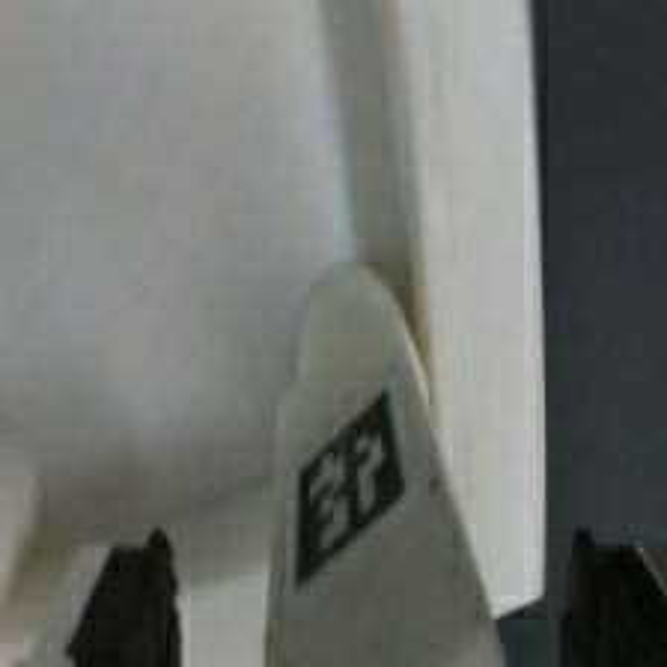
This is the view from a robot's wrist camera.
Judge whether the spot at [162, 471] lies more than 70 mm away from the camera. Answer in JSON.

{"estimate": true}

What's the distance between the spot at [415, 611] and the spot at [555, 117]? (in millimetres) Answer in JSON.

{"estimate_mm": 104}

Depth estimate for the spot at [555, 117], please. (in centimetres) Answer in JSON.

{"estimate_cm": 13.5}

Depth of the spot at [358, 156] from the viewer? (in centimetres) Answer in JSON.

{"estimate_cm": 13.2}

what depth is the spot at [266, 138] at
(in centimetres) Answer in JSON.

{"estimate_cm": 12.9}

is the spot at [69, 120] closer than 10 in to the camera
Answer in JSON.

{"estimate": true}

